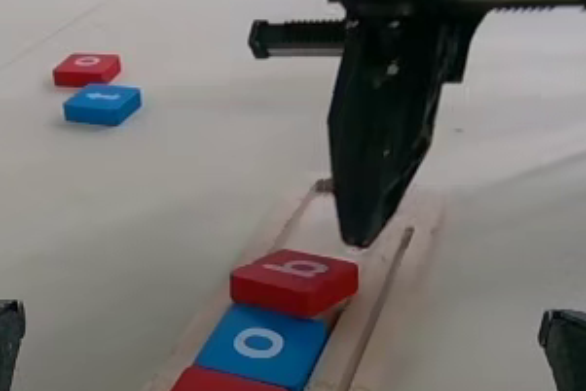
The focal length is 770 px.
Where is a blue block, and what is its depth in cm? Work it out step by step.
Location: (261, 347)
Opposite edges: (214, 329), (316, 362)
Size in pixels = sqrt((316 - 214)**2 + (362 - 329)**2) = 107 px
True size ~ 3.2 cm
Depth = focal length * true size / size in pixels = 770 * 3.2 / 107 = 23.0 cm
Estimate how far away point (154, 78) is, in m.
0.441
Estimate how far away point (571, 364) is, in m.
0.097
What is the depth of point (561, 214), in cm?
28.9
